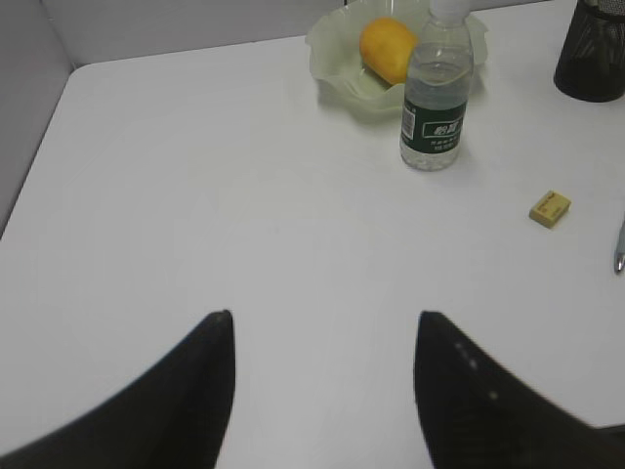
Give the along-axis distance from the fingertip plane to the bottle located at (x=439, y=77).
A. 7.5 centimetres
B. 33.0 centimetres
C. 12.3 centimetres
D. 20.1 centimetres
B
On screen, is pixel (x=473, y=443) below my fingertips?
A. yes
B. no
A
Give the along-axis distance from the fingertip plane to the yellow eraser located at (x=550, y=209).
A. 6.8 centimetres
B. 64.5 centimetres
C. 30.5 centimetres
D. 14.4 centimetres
C
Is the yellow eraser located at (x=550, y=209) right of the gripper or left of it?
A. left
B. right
B
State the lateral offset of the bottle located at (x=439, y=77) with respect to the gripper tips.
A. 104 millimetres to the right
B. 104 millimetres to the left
A
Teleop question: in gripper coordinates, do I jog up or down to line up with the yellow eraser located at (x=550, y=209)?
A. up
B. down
B
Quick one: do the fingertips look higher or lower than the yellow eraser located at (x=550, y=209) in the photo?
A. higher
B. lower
B
